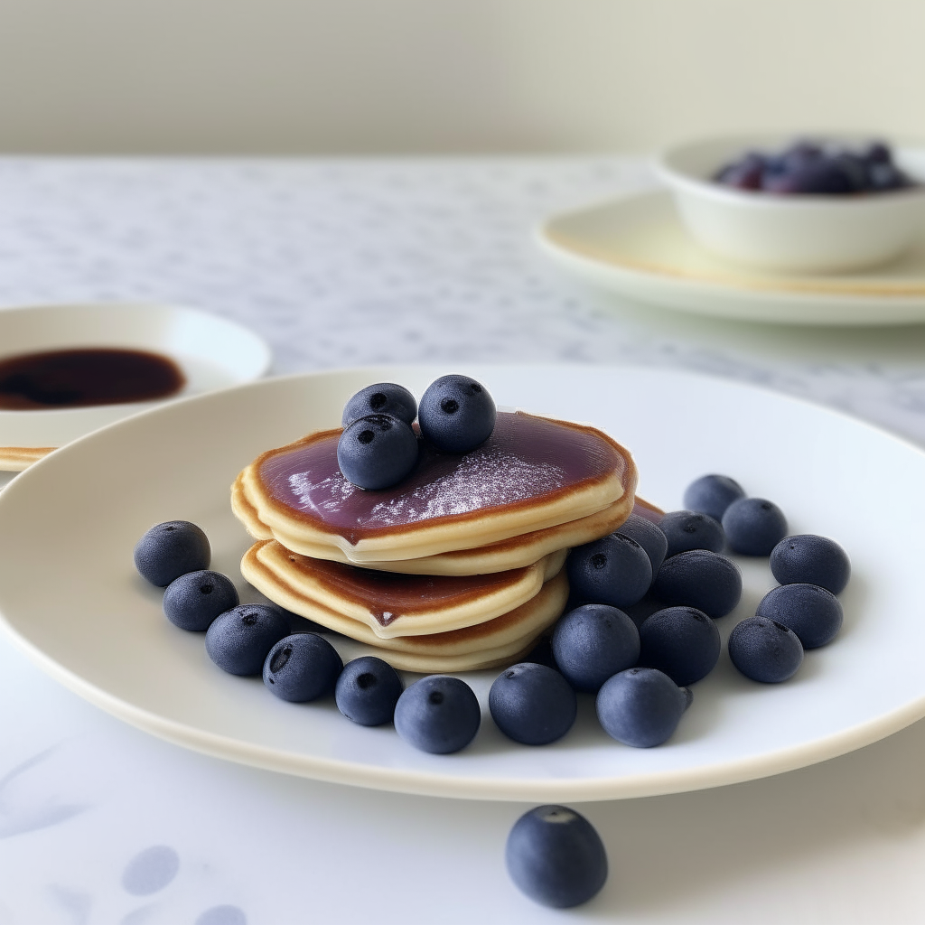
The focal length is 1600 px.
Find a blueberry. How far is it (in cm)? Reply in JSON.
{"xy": [555, 856], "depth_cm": 23.3}
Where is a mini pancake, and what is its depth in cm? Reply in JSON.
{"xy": [437, 492], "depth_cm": 28.2}
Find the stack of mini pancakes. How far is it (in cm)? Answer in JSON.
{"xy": [434, 539], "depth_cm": 27.3}
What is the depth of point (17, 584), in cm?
27.8
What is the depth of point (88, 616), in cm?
28.0
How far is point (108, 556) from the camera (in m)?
0.30
